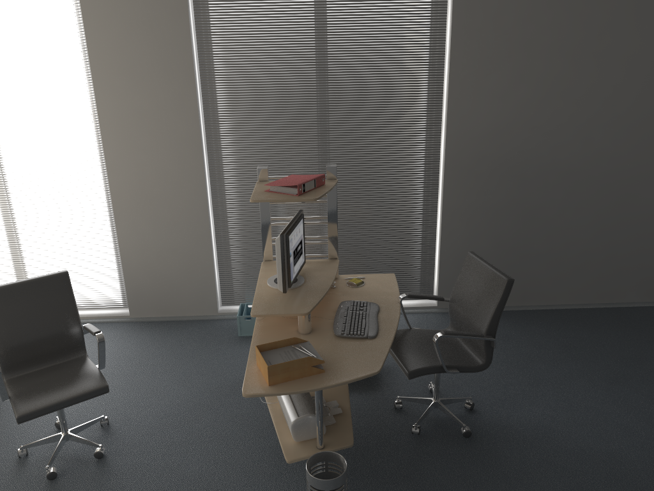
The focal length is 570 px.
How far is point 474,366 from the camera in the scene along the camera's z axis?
3.44 metres

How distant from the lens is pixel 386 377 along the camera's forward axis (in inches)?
166

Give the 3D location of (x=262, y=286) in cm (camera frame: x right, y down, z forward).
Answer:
(-41, 27, 365)

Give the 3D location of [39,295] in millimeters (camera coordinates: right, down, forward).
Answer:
(-1754, 306, 3460)

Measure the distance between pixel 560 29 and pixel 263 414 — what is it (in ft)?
11.9

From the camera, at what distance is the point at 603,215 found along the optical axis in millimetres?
4917

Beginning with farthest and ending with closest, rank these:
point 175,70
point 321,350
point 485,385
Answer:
point 175,70 → point 485,385 → point 321,350

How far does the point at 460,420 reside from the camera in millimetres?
3727

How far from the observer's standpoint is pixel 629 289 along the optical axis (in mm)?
5174

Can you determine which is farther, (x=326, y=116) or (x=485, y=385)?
(x=326, y=116)

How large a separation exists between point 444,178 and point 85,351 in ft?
10.0

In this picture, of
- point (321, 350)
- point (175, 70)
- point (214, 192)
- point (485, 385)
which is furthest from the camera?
point (214, 192)

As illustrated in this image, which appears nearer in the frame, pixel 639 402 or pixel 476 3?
pixel 639 402

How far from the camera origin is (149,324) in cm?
508

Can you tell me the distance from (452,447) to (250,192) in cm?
260

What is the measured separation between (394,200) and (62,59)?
2889 millimetres

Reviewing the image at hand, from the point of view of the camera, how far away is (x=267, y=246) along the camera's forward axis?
4.03 metres

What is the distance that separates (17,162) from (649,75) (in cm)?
518

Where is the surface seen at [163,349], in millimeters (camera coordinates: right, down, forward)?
(-1345, 856, 4669)

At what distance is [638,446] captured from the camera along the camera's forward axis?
3.46m

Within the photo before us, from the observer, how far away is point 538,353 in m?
4.49

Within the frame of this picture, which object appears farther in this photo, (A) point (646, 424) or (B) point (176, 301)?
(B) point (176, 301)

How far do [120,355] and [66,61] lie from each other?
7.89 feet
